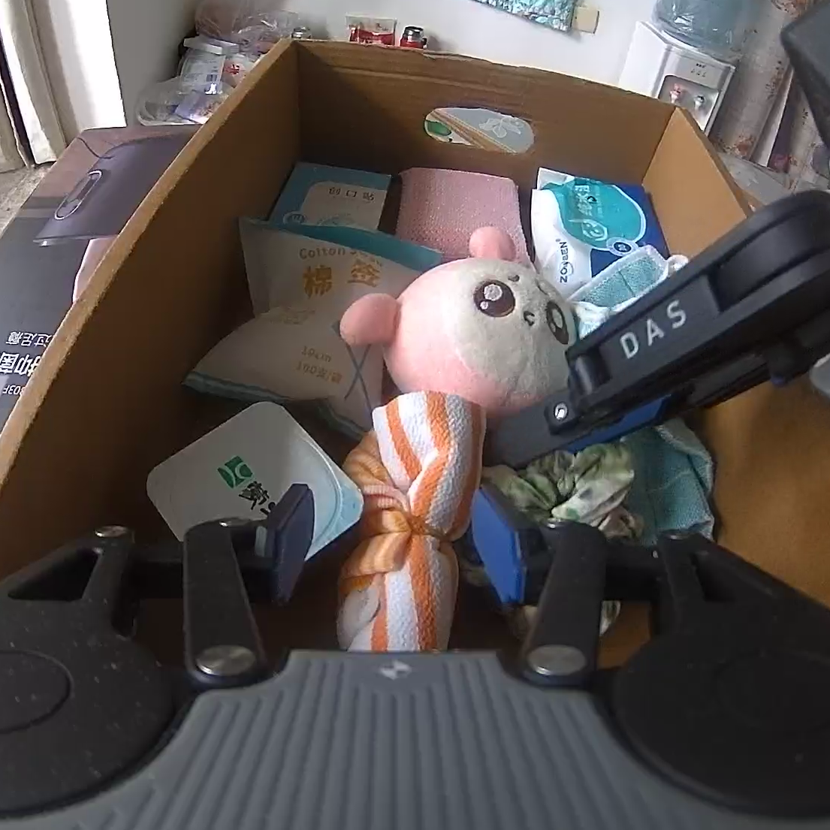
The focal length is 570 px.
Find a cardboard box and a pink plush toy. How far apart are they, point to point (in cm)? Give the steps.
Cardboard box: at (147, 273), depth: about 21.1 cm
Pink plush toy: at (478, 326), depth: about 22.9 cm
Gap in the image plane: about 13.6 cm
Depth gap = 22.9 - 21.1 = 1.8 cm
Total distance = sqrt(gap in the image plane^2 + depth gap^2) = sqrt(13.6^2 + 1.8^2) = 13.7 cm
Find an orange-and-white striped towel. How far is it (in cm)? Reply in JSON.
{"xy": [409, 515], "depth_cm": 20.0}
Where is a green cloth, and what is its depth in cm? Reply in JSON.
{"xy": [576, 484], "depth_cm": 20.9}
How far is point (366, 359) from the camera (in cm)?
25.9
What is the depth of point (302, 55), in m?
0.355
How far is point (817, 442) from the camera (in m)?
0.176
